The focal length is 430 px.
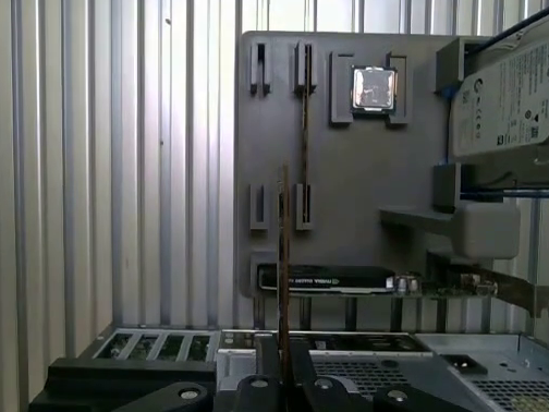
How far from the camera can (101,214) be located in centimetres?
34.6

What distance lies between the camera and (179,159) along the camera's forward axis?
1.149ft

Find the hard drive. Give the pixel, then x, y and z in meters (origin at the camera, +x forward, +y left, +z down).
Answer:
[517, 99], at (0.277, -0.152, -0.066)

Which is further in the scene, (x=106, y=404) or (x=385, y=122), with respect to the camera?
(x=385, y=122)

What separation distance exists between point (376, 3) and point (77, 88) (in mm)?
253

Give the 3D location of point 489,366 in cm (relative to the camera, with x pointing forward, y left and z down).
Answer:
(33.6, -16.6, 12.4)

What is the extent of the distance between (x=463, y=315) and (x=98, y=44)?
0.381 metres

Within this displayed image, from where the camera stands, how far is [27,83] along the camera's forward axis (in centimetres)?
33.8

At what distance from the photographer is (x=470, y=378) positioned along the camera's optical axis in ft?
1.017

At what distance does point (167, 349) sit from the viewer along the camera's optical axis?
302 mm

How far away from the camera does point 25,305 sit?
0.343 meters

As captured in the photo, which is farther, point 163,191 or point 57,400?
point 163,191

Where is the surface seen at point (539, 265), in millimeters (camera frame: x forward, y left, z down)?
(381, -229, 52)

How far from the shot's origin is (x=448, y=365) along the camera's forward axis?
298mm

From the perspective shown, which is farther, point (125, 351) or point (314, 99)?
point (314, 99)

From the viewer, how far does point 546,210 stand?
380 millimetres

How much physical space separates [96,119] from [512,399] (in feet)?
1.192

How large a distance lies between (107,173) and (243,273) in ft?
0.453
